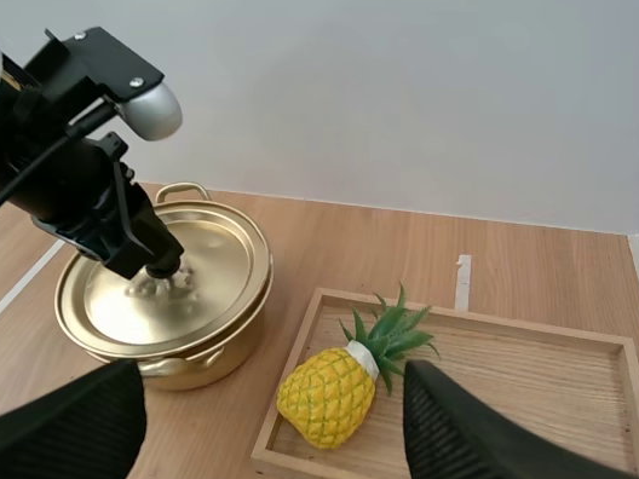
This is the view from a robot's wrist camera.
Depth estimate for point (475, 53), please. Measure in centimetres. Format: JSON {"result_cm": 39.4}
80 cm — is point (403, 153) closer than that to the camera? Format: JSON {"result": true}
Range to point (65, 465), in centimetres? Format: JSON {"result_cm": 8.3}
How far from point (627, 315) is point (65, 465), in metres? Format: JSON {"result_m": 0.451}
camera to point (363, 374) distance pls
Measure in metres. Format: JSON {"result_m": 0.324}
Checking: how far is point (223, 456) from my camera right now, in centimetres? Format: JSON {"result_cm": 34.6}
